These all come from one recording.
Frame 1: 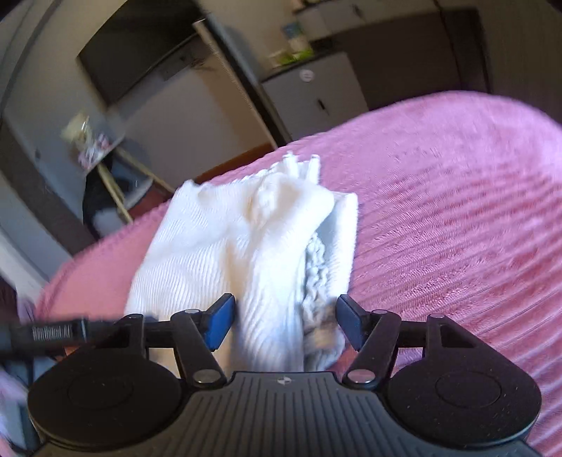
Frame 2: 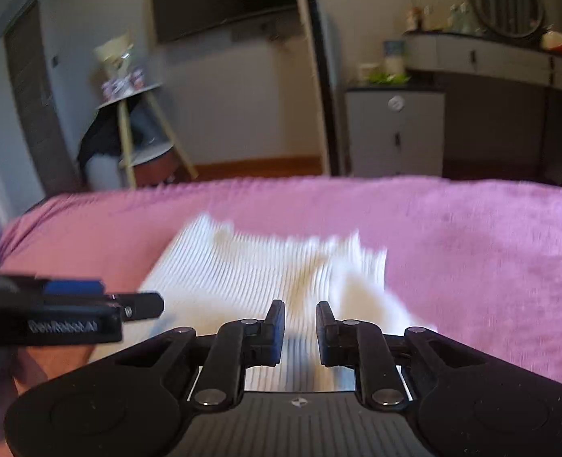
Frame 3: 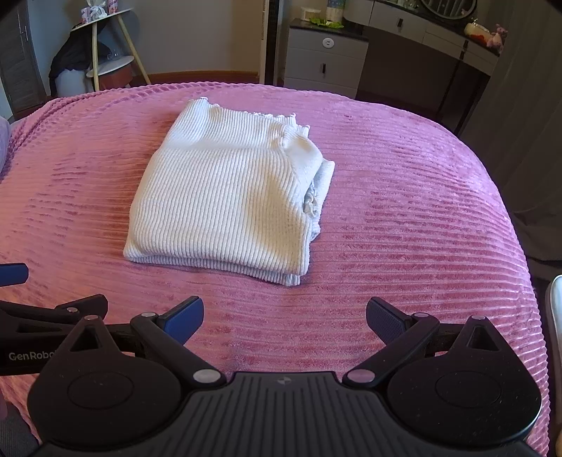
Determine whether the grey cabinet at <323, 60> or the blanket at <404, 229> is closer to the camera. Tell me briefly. Should be the blanket.
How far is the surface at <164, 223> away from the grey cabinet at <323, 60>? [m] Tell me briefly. Somewhere around 1.278 meters.
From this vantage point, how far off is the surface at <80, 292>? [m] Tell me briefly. 0.215 meters, roughly.
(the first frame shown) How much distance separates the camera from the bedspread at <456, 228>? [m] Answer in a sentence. The depth is 0.153 meters.
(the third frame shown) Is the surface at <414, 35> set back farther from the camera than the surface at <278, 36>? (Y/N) N.
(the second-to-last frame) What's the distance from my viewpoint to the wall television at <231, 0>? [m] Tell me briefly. Around 1.285 meters.
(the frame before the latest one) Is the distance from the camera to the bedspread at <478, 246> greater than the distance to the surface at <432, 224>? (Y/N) N.
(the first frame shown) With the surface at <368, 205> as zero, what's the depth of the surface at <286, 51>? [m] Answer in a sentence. The surface at <286, 51> is farther by 0.931 meters.
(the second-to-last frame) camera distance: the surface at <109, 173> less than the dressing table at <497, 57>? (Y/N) N.
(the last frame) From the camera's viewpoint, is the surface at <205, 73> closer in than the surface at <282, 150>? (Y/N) N.
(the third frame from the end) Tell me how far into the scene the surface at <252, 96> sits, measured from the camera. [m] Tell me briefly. Roughly 1.220 meters from the viewpoint.
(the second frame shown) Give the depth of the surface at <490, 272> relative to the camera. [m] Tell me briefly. 0.218 meters or so.
